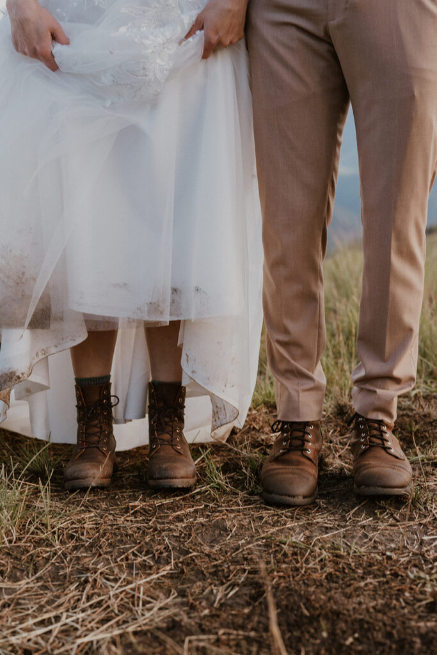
How long is the boot toe cap at (289, 483)?
Answer:
It's about 11 centimeters long.
Guess how far the boot sole at (383, 490) is from the lens.
Answer:
Looks like 168 centimeters.
From the camera, how far is the boot toe cap at (289, 483)?
Answer:
I'd say 171 centimeters.
